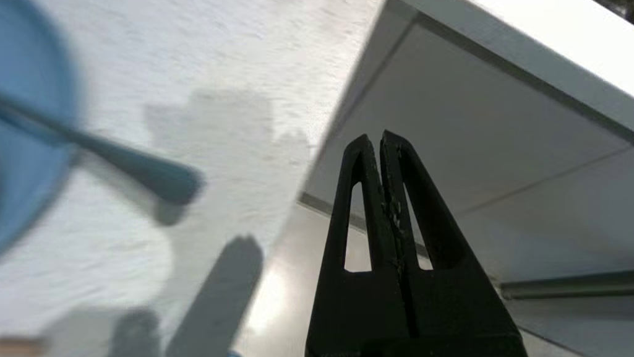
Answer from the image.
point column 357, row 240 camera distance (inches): 45.8
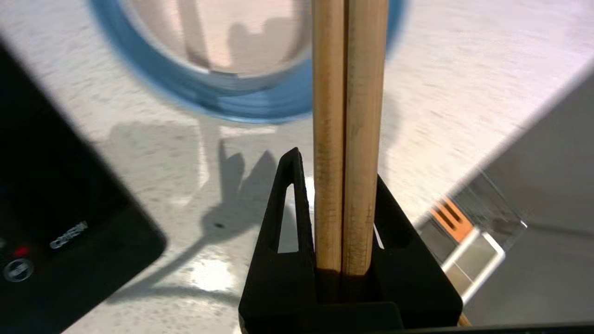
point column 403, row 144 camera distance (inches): 7.4
